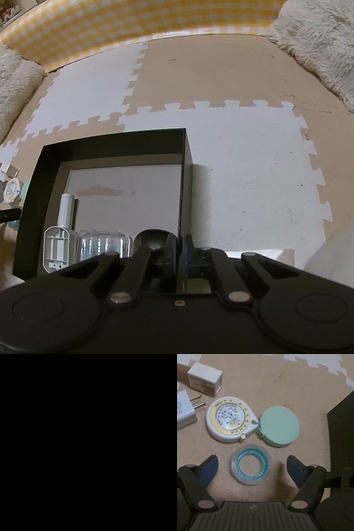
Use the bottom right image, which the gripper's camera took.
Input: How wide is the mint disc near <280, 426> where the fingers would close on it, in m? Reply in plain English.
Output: In reality, the mint disc near <280, 426> is 0.049m wide.
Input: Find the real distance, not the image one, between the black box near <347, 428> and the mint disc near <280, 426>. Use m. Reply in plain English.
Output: The mint disc near <280, 426> lies at a distance from the black box near <347, 428> of about 0.085m.
